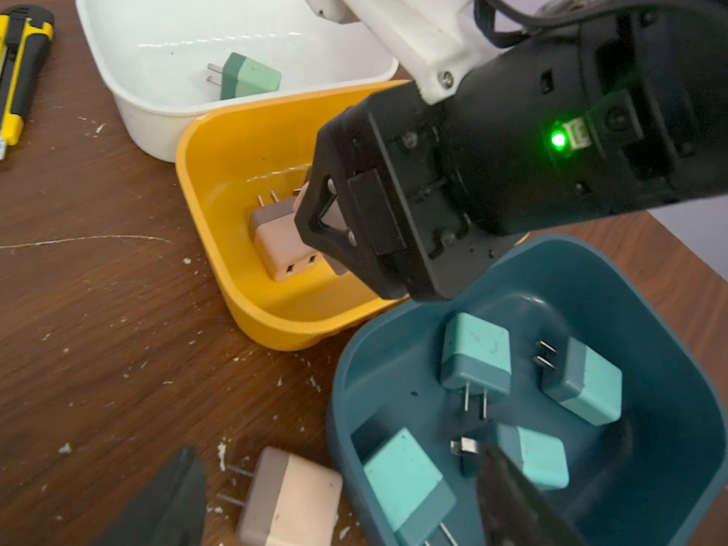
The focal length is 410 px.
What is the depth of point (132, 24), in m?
0.360
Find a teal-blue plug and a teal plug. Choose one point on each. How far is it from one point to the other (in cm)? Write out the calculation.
Teal-blue plug: at (477, 347), depth ≈ 27.6 cm
Teal plug: at (578, 380), depth ≈ 28.2 cm
Difference across the image ≈ 7.6 cm
Depth difference = 28.2 - 27.6 = 0.6 cm
Total distance = sqrt(difference across the image^2 + depth difference^2) = sqrt(7.6^2 + 0.6^2) = 7.6 cm
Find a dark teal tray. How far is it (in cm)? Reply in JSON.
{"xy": [651, 466], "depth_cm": 26.9}
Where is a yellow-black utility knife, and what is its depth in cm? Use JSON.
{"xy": [19, 38], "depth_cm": 33.2}
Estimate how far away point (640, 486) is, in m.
0.260
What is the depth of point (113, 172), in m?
0.309
